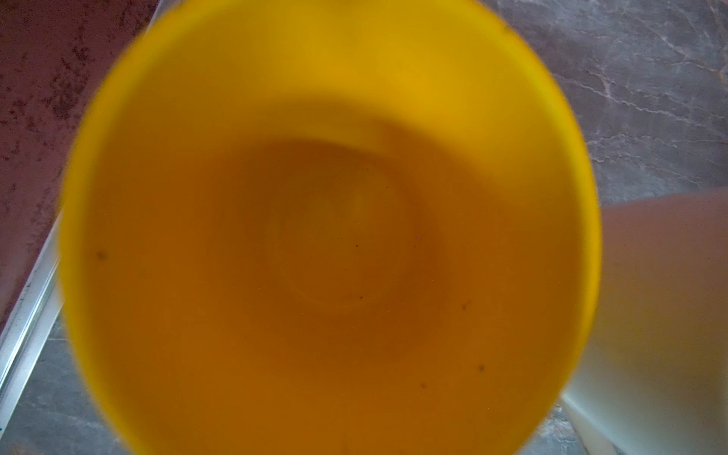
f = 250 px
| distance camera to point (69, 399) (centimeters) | 13.6 |
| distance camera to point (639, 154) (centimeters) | 16.7 |
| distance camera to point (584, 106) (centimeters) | 16.5 |
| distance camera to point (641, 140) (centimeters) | 16.7 |
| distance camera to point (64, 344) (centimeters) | 13.6 |
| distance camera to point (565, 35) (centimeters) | 16.5 |
